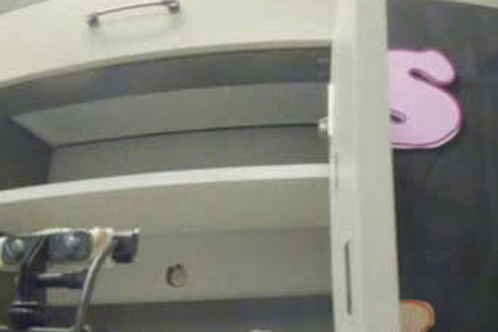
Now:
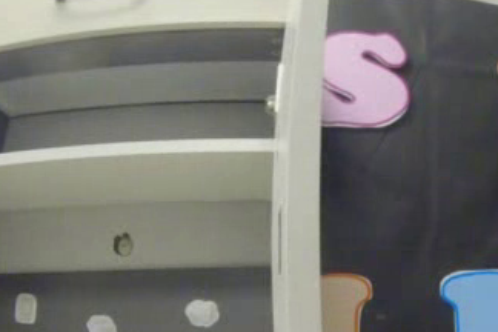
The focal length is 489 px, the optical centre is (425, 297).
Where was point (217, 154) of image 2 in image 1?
[269, 181]
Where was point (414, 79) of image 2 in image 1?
[464, 96]
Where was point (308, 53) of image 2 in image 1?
[366, 66]
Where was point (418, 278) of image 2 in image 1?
[481, 302]
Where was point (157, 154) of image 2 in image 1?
[207, 184]
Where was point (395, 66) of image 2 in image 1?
[444, 84]
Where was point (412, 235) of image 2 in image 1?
[474, 258]
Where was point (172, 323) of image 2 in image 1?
out of view
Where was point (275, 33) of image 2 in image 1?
[321, 51]
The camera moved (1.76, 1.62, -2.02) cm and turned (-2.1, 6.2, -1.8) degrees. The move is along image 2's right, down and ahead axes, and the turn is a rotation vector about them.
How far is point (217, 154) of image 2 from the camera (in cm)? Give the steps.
Match in image 1: (269, 181)
Lens distortion: too large to triangulate
Depth ≈ 46.9 cm
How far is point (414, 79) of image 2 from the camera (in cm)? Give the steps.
Match in image 1: (464, 96)
Lens distortion: too large to triangulate
Depth ≈ 86.9 cm
